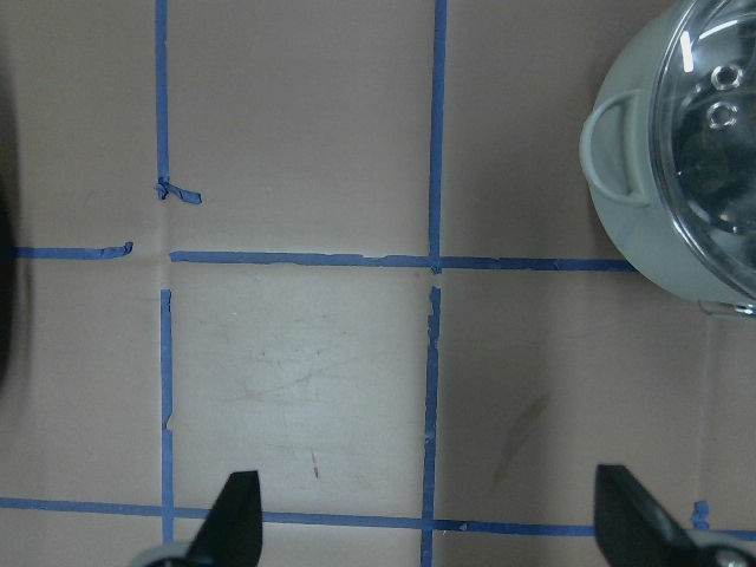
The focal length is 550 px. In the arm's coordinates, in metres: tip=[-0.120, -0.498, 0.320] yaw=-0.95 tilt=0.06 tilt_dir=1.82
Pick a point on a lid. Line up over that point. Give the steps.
Lid: pixel (704, 100)
Going straight down, the gripper lands at: (416, 319)
Error right in the image ≈ 0.182 m
Error up in the image ≈ 0.154 m
Image right, in the arm's axes = (cos(yaw), sin(yaw)) = (cos(-0.95), sin(-0.95)) = (0.582, -0.813)
Image up, in the arm's axes = (-sin(yaw), cos(yaw)) = (0.813, 0.582)
Move = error right * image right + error up * image up = 0.182 * (0.582, -0.813) + 0.154 * (0.813, 0.582) = (0.231, -0.058) m
Goal = tip + move = (-0.120, -0.498) + (0.231, -0.058) = (0.111, -0.556) m
Length of the move = sqrt(0.231^2 + (-0.058)^2) = 0.238 m
Lined up already (within 0.02 m)? 0.238 >= 0.02, so no
